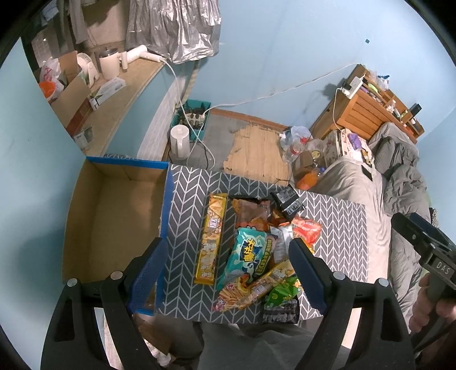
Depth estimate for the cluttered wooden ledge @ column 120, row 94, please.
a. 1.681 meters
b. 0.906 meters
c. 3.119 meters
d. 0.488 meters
d
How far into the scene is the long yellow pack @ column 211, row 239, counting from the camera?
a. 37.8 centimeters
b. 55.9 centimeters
a
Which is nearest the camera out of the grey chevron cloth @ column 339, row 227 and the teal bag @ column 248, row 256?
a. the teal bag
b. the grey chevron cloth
a
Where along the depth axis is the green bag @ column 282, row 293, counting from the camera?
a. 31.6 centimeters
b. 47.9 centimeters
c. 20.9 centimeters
a
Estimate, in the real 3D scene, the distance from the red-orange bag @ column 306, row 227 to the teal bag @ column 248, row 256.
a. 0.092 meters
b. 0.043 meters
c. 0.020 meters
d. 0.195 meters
d
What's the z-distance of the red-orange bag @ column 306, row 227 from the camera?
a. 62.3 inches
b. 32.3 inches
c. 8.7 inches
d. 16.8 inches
d
